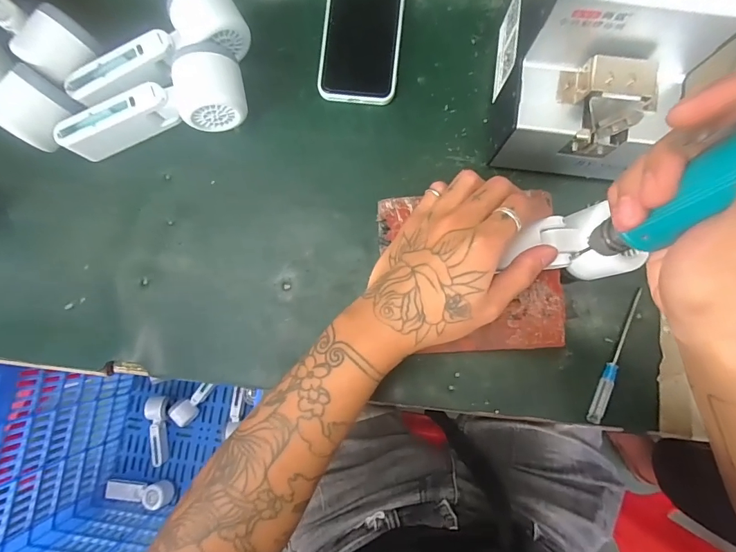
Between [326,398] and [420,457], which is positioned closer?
[326,398]

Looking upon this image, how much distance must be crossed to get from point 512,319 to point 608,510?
33.2cm

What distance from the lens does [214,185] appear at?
0.386 m

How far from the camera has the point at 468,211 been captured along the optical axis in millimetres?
281

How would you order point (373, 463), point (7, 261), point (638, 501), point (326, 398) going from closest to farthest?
point (326, 398)
point (7, 261)
point (373, 463)
point (638, 501)

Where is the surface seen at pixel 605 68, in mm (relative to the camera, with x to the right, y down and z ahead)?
(166, -145, 282)

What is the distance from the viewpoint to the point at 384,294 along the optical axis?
0.288 m

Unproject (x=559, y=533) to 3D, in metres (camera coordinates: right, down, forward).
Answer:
(0.220, 0.295, 0.463)

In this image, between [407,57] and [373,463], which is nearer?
[407,57]

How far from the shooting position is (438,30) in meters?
0.402

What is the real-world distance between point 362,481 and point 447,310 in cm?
32.5

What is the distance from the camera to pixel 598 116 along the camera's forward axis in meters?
0.302

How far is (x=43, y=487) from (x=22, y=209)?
745 mm

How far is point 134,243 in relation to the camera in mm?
378

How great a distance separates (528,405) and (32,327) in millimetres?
453

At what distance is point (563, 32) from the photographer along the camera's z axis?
29.7 centimetres

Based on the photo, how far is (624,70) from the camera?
11.00 inches

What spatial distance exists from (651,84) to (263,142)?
1.040 feet

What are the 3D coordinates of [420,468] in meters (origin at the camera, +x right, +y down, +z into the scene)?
(0.065, 0.239, 0.501)

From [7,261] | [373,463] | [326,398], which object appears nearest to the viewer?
[326,398]

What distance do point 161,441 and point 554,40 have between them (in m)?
1.159

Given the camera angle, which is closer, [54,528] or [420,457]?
[420,457]

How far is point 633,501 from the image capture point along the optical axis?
3.187 feet
